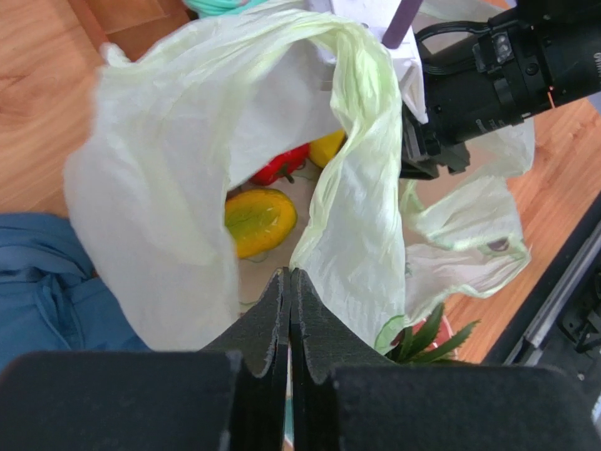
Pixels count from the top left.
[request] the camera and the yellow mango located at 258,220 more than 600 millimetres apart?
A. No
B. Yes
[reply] A.
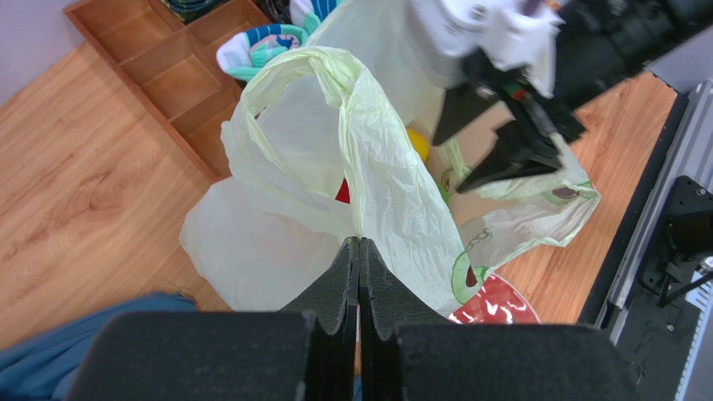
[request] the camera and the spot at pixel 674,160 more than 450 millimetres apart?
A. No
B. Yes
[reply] B.
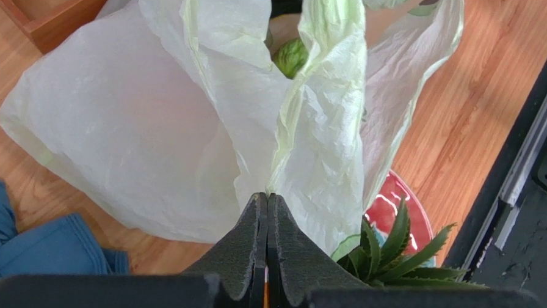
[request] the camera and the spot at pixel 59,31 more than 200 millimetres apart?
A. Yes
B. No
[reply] A.
